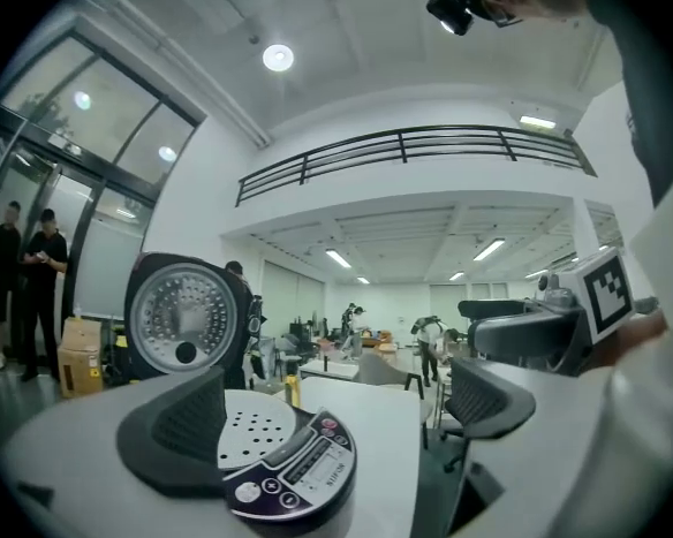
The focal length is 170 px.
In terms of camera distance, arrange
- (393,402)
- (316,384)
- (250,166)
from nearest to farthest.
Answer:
(393,402), (316,384), (250,166)

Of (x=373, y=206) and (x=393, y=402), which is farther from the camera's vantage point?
(x=373, y=206)

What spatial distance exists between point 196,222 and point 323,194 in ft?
7.214

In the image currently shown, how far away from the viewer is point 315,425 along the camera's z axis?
0.192 m

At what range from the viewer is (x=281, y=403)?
10.97 inches

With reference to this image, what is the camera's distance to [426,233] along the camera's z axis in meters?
2.926

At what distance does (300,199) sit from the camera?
87.87 inches

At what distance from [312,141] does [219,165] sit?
183.4 centimetres

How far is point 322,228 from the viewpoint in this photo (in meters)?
3.088

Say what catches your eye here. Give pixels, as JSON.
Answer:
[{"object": "tray", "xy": [252, 432]}]

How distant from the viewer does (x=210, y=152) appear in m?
2.548

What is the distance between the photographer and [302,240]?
3.635 metres

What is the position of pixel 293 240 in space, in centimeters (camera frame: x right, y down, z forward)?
(-92.4, -62.0, 367.1)

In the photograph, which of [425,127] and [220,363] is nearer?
[220,363]

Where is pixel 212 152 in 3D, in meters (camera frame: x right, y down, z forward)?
(-2.338, -2.219, 2.590)

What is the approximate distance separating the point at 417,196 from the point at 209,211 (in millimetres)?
3262

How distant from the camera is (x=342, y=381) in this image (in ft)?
2.733

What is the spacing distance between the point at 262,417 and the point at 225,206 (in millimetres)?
3638
